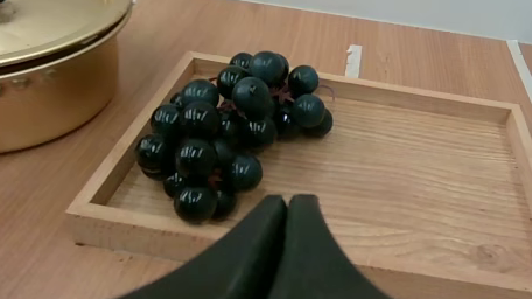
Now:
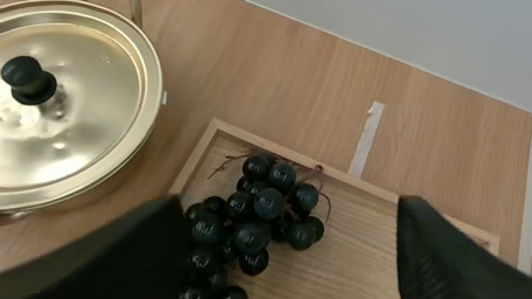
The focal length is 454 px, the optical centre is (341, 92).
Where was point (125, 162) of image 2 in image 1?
[95, 38]
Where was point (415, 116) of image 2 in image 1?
[395, 50]
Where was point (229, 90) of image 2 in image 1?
[199, 49]
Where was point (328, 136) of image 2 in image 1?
hidden
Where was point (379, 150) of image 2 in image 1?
[369, 74]
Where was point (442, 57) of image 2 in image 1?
out of view
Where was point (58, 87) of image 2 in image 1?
out of view
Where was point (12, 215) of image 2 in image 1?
out of view
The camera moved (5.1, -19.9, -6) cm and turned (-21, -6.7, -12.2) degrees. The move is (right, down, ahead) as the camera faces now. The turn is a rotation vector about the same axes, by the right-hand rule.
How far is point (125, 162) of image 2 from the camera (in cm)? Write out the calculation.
In image 1: (95, 38)
Lens distortion: small
Without the rotation = (95, 38) rotated by (21, 6.7, 12.2) degrees = (168, -190)
Shift in y = -190 − 162 = -352 px
Pixels from centre = -190 − 92 = -282 px
Depth = (focal length × move down − pixels from centre × move ahead) ÷ shift = (454 × (-19.9) − (-282) × (-6)) ÷ (-352) = (-9034.6 − 1692) ÷ (-352) = -10726.6 ÷ (-352) = 30.5 cm
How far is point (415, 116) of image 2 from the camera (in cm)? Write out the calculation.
In image 1: (395, 50)
Lens distortion: small
Without the rotation = (395, 50) rotated by (21, 6.7, 12.2) degrees = (487, -113)
Shift in y = -113 − 116 = -229 px
Pixels from centre = -113 − 92 = -205 px
Depth = (focal length × move down − pixels from centre × move ahead) ÷ shift = (454 × (-19.9) − (-205) × (-6)) ÷ (-229) = (-9034.6 − 1230) ÷ (-229) = -10264.6 ÷ (-229) = 44.8 cm
